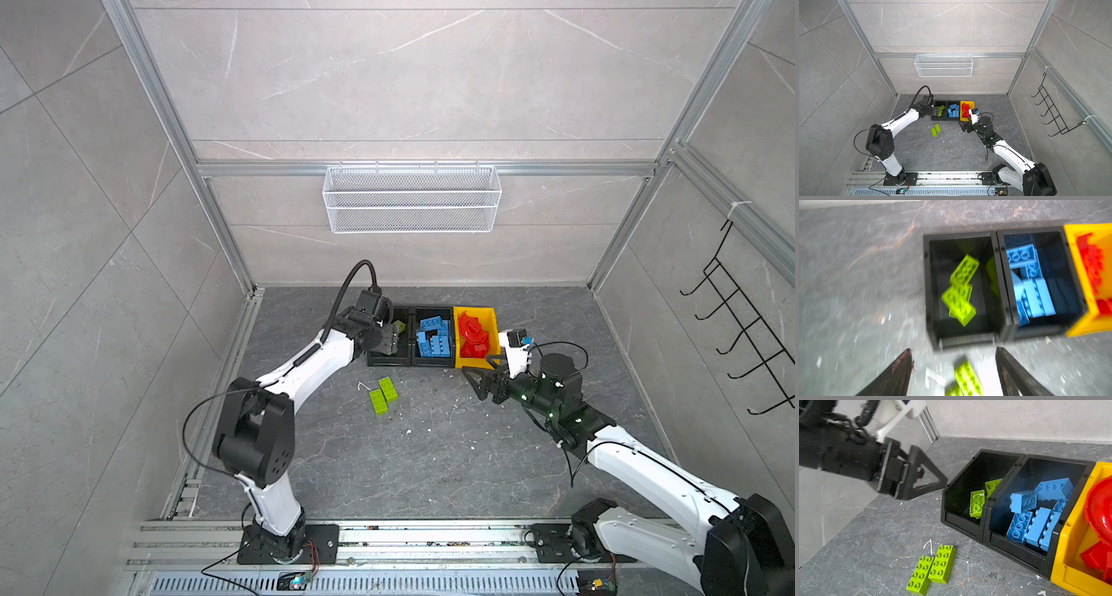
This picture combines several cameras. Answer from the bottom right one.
How far away from the viewer does pixel (916, 437) sit? A rough figure will do.
Answer: 33 in
depth from camera for pixel (1070, 487)
A rough figure will do.
Answer: 12 in
What is the distance between the camera and pixel (826, 405)? A rough figure will do.
Answer: 8 in
Estimate, in the real 3D scene, the distance from pixel (826, 405) to pixel (985, 401). A rough figure will do.
Answer: 19 in
What's the z-distance of pixel (958, 479) from the camera? A rough figure will do.
Answer: 16 in
Where along the depth axis is pixel (985, 401), counting from the camera? A rough figure will do.
Answer: 23 in
Could you work out the distance between pixel (958, 479) and pixel (1085, 420)? A rough figure will do.
Answer: 13 in
How much distance separates the camera from pixel (992, 484)? A rough figure will do.
Answer: 17 in
